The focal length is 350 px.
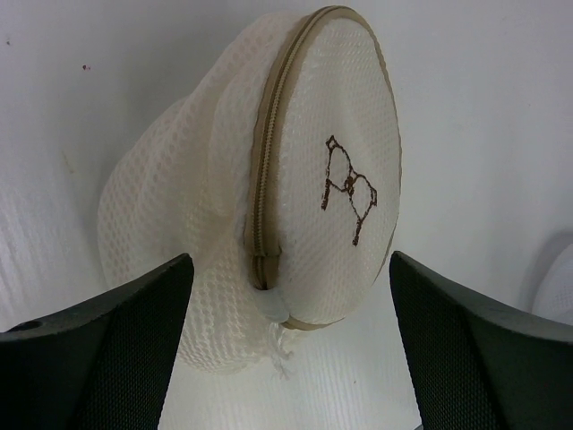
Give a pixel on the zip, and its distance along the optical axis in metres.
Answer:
(269, 143), 0.114 metres

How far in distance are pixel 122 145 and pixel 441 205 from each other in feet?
0.88

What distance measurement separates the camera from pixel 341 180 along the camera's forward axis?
0.17m

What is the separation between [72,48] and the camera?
162 millimetres

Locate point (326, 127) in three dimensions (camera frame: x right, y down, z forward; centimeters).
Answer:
(1.6, -4.1, 16.3)

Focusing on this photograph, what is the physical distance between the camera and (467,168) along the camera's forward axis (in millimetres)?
334

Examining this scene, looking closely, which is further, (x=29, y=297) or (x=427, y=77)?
(x=427, y=77)

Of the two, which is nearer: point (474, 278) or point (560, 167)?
point (474, 278)

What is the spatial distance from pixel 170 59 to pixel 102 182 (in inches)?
2.89

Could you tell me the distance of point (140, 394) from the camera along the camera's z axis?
0.10 meters

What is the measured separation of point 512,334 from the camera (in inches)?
2.60

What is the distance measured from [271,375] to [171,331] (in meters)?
0.14

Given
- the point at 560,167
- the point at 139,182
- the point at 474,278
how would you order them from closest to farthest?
1. the point at 139,182
2. the point at 474,278
3. the point at 560,167

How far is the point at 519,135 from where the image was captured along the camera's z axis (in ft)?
1.23

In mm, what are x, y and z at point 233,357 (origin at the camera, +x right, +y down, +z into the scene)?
(-29, 69, 172)

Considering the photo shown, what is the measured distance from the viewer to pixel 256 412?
0.799 feet

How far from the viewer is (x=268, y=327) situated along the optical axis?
0.522 feet

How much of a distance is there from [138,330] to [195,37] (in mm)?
159
